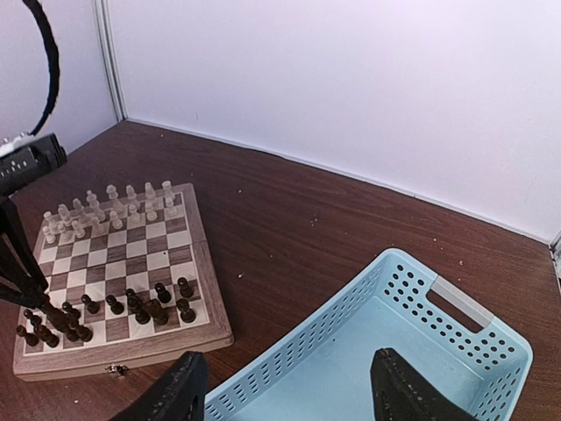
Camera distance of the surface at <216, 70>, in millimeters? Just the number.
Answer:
585
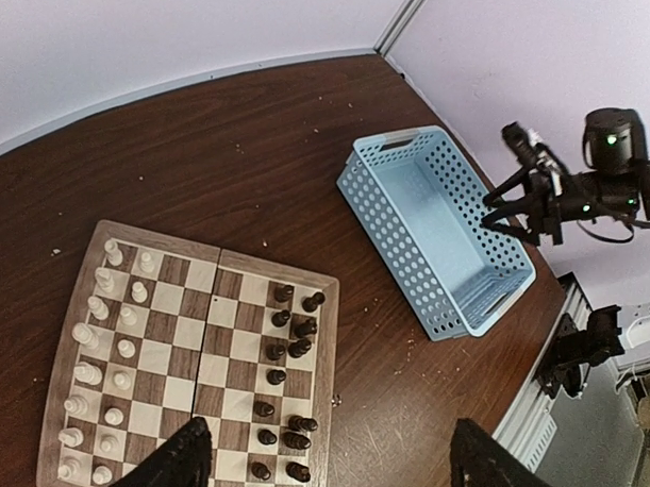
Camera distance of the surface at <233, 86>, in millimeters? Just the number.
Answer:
532
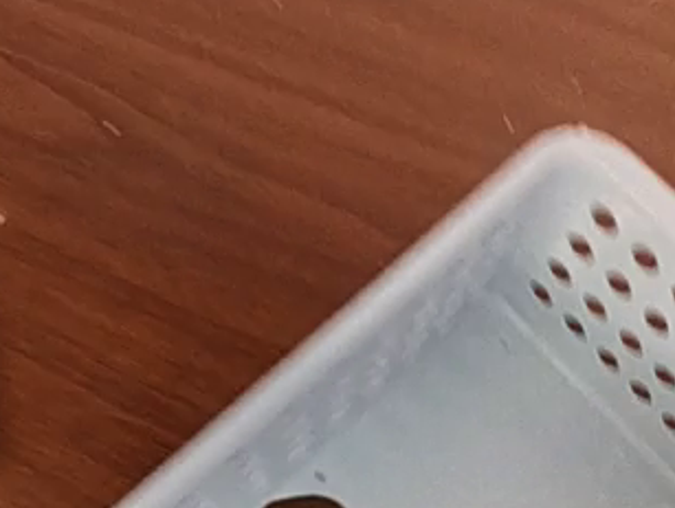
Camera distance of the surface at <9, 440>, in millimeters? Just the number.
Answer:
216
